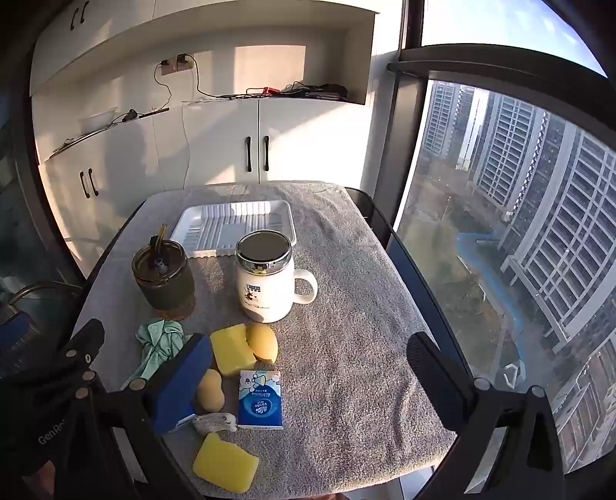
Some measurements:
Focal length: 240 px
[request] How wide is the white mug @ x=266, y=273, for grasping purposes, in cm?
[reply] approx. 9.0 cm
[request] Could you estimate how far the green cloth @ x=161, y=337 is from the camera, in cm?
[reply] approx. 27.7 cm
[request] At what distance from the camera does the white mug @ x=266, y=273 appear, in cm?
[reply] approx. 29.9 cm
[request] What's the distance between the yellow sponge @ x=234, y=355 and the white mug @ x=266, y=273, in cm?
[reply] approx. 11.9 cm
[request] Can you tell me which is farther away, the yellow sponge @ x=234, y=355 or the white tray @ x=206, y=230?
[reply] the white tray
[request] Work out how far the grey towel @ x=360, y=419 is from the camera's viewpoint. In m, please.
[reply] approx. 0.256 m
